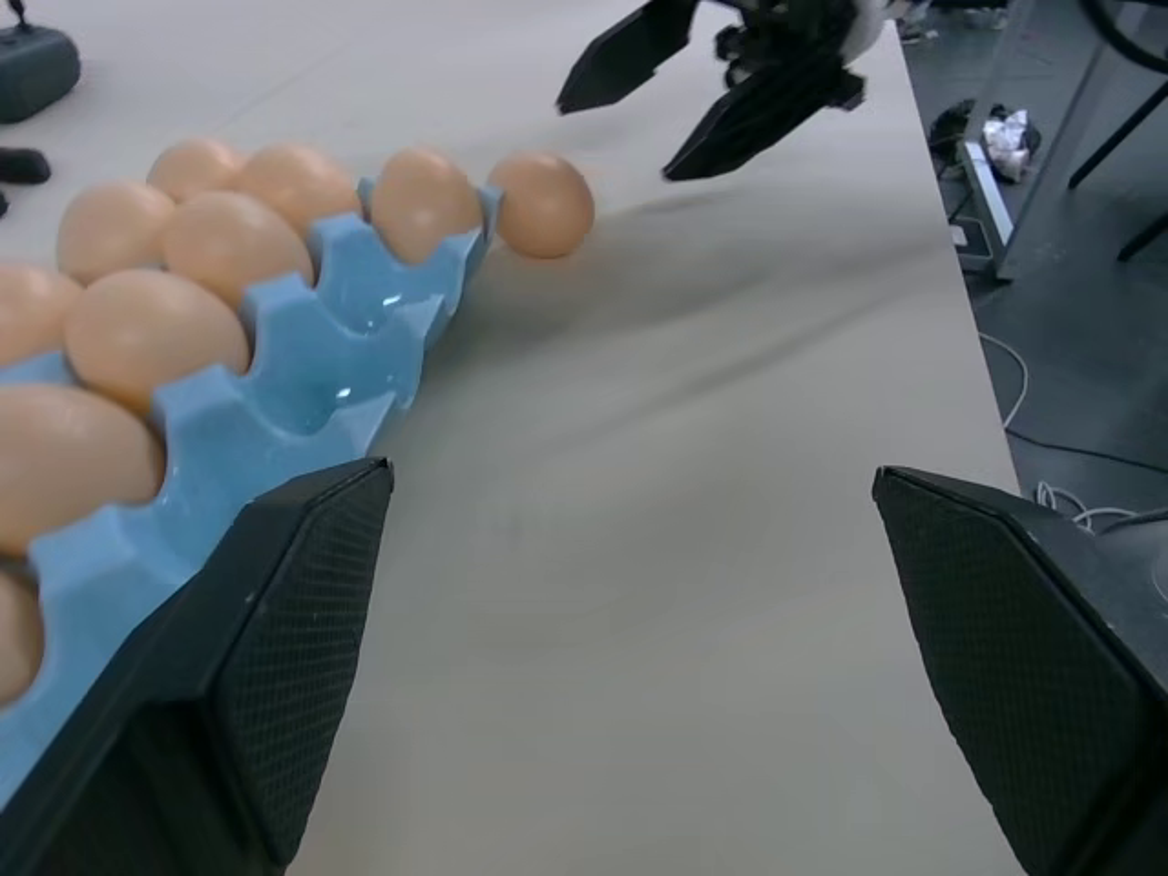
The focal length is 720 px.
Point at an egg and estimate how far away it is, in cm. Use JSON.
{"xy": [424, 201], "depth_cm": 26.5}
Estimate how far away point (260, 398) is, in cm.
19.7
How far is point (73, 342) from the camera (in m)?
0.19
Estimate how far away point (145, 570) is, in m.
0.15
